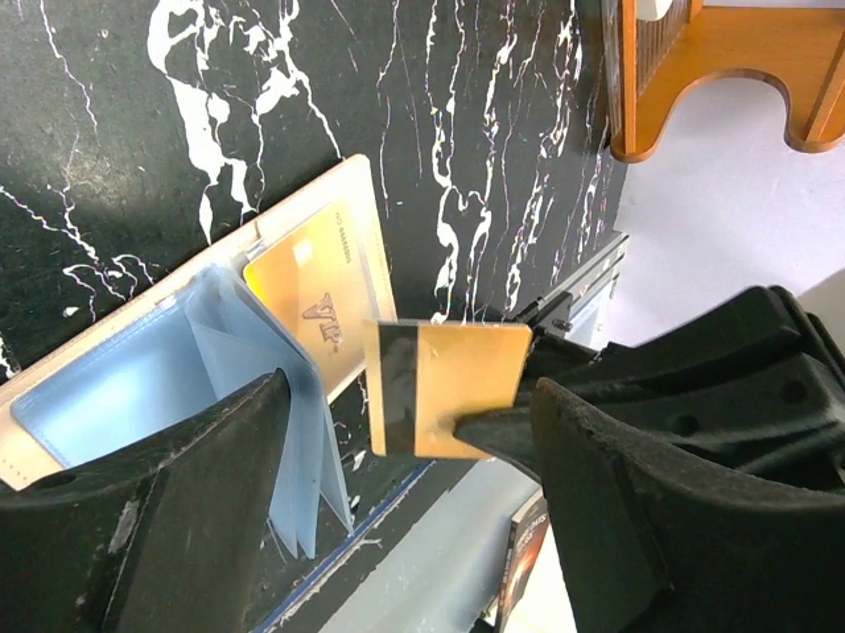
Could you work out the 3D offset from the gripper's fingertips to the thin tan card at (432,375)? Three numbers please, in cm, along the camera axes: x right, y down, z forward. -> (0.8, 0.0, 2.9)
